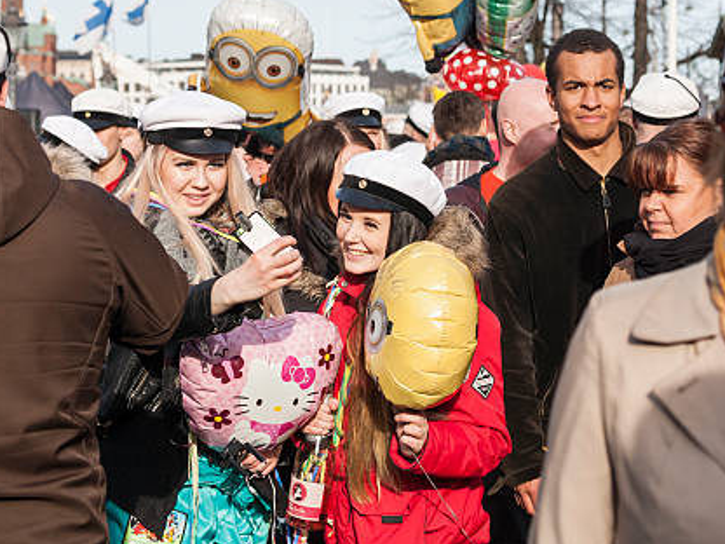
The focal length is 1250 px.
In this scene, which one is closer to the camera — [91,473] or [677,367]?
[677,367]

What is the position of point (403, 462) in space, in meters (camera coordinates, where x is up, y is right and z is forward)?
(-0.63, 0.14, 4.12)

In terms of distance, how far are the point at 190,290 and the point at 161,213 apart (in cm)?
117

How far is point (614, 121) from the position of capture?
492 cm

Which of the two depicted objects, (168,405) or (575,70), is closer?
(168,405)

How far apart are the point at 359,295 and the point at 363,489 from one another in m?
0.69

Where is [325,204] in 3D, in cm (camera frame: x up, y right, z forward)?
(29, -16, 539)

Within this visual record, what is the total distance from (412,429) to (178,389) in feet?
2.52

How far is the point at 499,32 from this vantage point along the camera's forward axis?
34.1 feet

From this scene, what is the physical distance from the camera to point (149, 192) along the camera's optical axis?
4.30m

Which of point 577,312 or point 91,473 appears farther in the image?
point 577,312

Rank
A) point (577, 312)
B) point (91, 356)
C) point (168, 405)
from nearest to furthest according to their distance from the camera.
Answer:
point (91, 356) < point (168, 405) < point (577, 312)

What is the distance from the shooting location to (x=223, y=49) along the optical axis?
810 centimetres

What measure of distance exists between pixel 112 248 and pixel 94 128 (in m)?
5.90

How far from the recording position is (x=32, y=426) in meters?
2.61

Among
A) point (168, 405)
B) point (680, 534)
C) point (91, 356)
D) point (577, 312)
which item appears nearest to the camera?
point (680, 534)

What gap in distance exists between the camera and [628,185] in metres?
4.70

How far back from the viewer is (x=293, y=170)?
17.9ft

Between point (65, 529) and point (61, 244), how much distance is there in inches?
23.7

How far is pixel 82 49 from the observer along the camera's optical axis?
44781 mm

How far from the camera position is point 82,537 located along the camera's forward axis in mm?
2717

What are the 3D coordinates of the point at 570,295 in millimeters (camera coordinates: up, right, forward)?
(-90, 801, 4789)

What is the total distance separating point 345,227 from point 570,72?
3.76 ft
